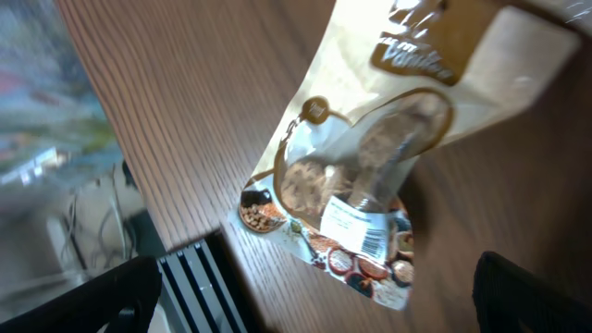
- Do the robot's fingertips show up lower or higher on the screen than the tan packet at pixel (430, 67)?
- Lower.
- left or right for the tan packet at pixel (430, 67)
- Right.
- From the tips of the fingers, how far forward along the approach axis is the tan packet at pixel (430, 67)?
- Around 15.3cm.
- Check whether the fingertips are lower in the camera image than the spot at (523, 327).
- No.
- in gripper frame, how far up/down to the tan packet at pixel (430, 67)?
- Up: 4.2cm.
